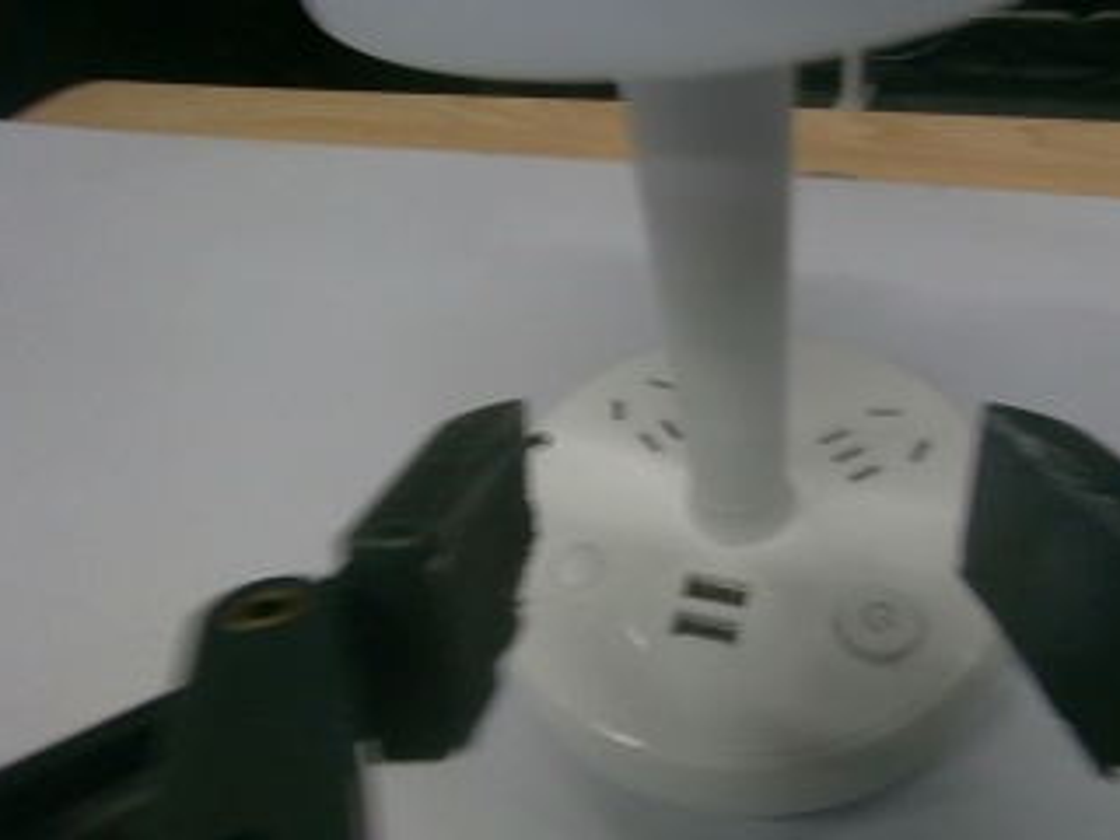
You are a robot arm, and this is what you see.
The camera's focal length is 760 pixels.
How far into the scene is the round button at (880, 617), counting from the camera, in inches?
6 in.

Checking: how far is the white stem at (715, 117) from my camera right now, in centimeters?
Close to 10 cm.

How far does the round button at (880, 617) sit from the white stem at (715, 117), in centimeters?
I get 10 cm.

